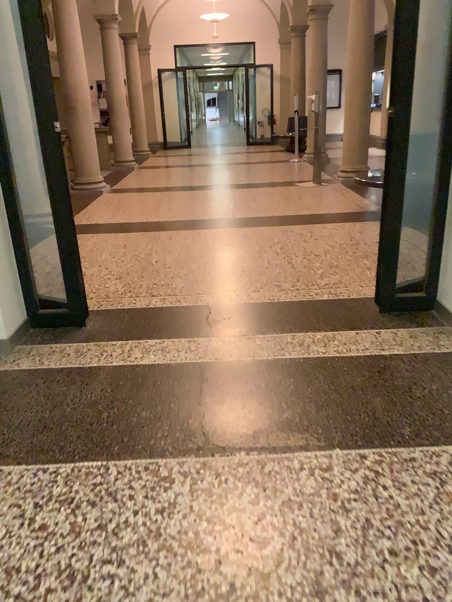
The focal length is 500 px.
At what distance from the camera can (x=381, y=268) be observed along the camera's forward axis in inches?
120

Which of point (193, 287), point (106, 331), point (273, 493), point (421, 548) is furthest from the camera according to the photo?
point (193, 287)

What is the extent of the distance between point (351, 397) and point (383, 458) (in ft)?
1.36

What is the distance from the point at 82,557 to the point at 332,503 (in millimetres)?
795

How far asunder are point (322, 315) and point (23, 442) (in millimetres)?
1832

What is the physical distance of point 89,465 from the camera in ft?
6.09

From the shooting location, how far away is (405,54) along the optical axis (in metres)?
2.66

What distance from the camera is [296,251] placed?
4.37 meters

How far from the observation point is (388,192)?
2889mm

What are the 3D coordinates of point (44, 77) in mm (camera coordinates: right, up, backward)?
(-930, 1120, -2590)

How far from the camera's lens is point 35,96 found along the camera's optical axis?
258 cm

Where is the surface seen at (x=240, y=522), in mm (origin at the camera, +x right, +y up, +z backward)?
(48, -721, -1588)

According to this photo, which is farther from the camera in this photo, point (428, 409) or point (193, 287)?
point (193, 287)

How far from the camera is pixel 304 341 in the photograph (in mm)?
2766

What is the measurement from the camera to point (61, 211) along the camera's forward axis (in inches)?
111

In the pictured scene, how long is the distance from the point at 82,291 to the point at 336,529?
7.34 ft

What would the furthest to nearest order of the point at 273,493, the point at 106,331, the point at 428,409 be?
the point at 106,331
the point at 428,409
the point at 273,493

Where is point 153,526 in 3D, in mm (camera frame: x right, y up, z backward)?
(-227, -734, -1584)

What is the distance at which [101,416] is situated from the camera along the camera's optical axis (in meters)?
2.15

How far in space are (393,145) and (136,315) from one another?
1817mm

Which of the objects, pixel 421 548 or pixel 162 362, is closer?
pixel 421 548

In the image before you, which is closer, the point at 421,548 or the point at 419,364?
the point at 421,548

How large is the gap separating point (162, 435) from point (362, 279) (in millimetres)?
2176
